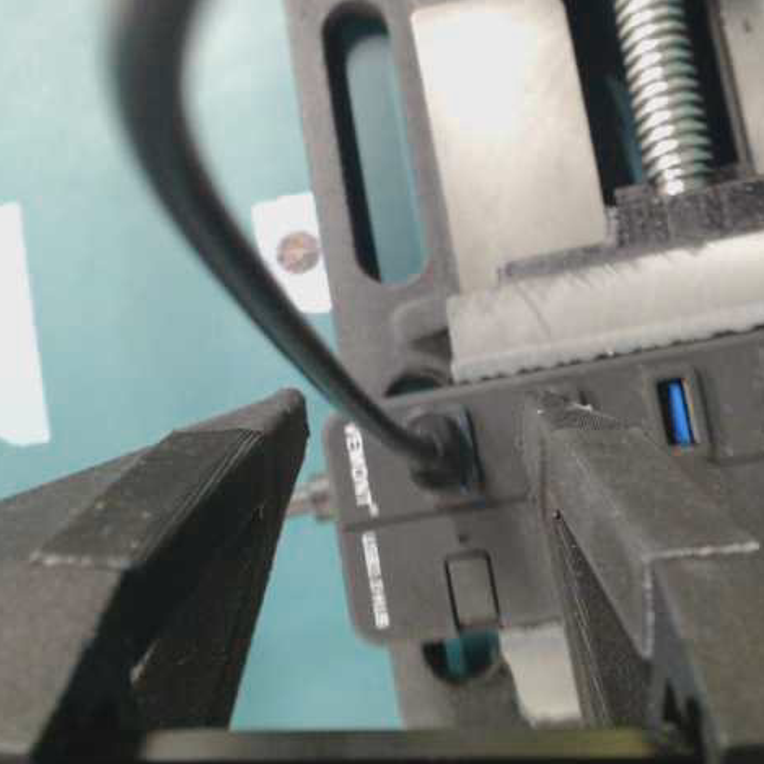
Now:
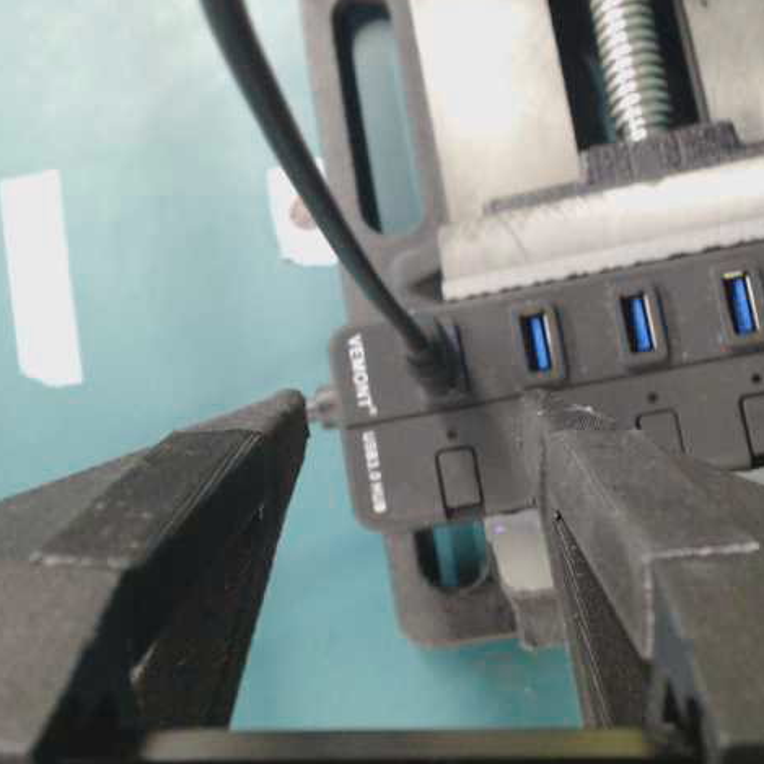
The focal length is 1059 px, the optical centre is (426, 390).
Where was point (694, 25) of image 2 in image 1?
[736, 54]
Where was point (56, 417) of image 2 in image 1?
[21, 480]
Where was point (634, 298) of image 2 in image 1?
[672, 384]
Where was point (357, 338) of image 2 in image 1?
[355, 426]
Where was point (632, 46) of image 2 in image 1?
[668, 83]
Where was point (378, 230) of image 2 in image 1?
[376, 278]
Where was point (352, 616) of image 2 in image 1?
[350, 705]
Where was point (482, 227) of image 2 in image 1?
[497, 297]
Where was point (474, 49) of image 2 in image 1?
[485, 79]
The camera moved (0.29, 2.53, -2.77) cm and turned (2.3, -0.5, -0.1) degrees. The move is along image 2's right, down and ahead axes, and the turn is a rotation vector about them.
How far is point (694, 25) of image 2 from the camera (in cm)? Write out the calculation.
In image 1: (736, 54)
Lens distortion: small
Corrected for the turn = (736, 54) rotated by (-2.3, 0.5, 0.1) degrees = (743, 100)
Parallax in y = 100 − 25 = 75 px
Pixels from centre = 100 − 390 = -290 px
Depth = (focal length × move down − pixels from centre × move ahead) / parallax = (1059 × 2.53 − (-290) × (-2.77)) / 75 = (2679.27 − 803.3) / 75 = 1875.97 / 75 = 25.0 cm
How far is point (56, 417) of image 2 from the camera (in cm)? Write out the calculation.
In image 1: (21, 480)
Lens distortion: small
Corrected for the turn = (21, 480) rotated by (-2.3, 0.5, 0.1) degrees = (30, 522)
Parallax in y = 522 − 417 = 105 px
Pixels from centre = 522 − 390 = 132 px
Depth = (focal length × move down − pixels from centre × move ahead) / parallax = (1059 × 2.53 − 132 × (-2.77)) / 105 = (2679.27 − (-365.64)) / 105 = 3044.91 / 105 = 29.0 cm
